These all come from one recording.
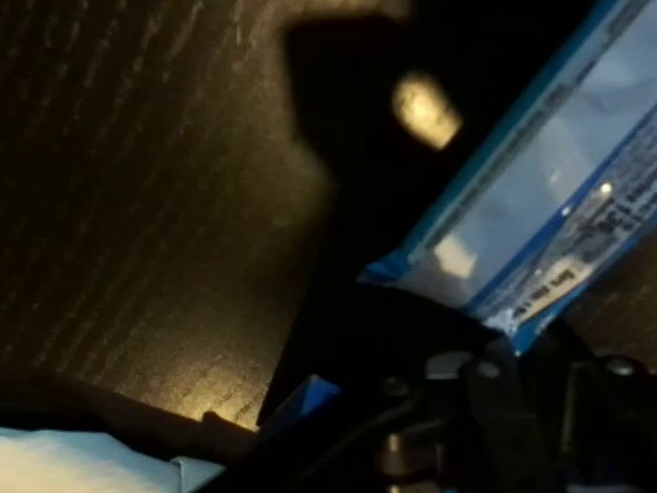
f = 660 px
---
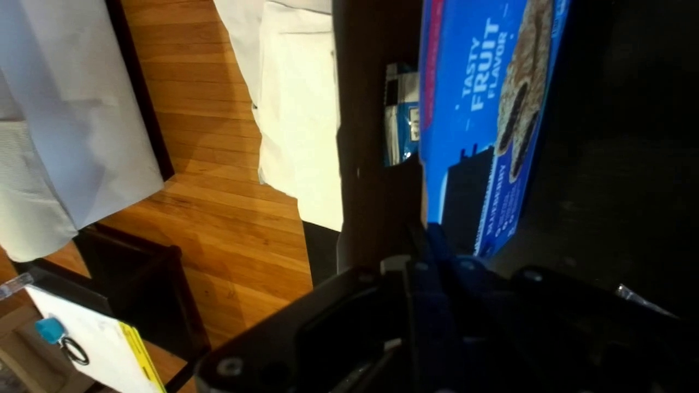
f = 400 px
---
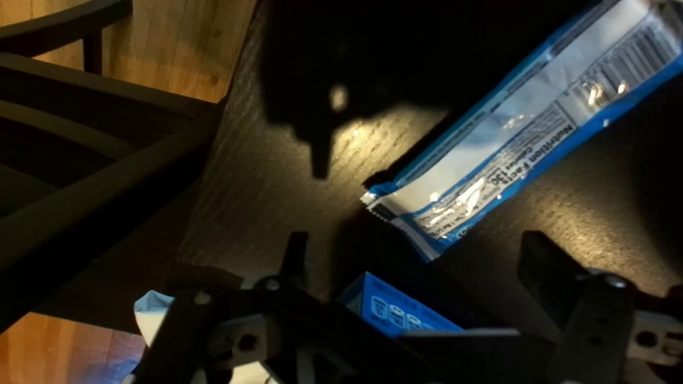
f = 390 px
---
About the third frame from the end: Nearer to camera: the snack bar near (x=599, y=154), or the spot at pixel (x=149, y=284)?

The snack bar near (x=599, y=154)

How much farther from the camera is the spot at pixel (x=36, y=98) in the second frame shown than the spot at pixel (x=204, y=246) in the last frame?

103 cm

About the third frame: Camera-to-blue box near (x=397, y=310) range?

22 cm

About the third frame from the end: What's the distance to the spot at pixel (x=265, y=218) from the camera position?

17 cm

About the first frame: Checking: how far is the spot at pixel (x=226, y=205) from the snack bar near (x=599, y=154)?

9 cm

